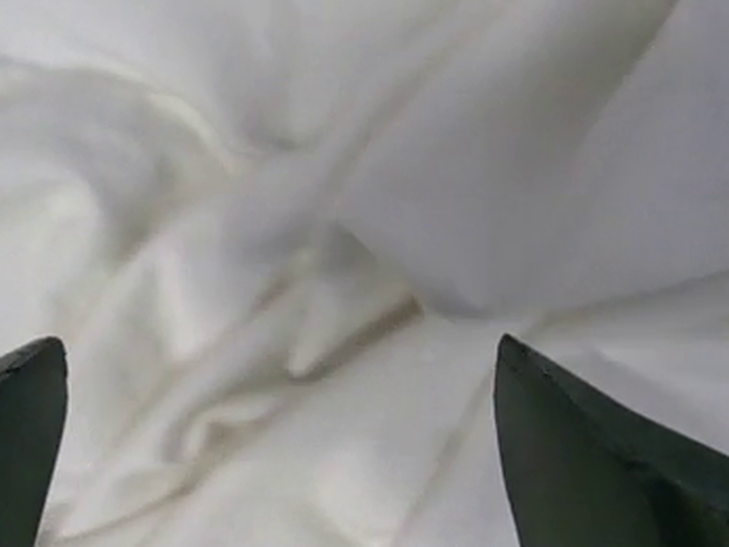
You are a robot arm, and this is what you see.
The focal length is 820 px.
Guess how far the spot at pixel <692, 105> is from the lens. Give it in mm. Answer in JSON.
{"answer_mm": 174}

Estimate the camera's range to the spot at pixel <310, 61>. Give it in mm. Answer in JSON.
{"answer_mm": 177}

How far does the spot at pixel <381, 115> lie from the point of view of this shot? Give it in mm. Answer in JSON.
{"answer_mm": 180}

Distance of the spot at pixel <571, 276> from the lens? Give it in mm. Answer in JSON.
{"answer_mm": 190}

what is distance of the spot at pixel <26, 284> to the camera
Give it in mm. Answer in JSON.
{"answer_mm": 203}

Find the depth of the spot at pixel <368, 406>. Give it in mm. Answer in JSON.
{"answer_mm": 208}

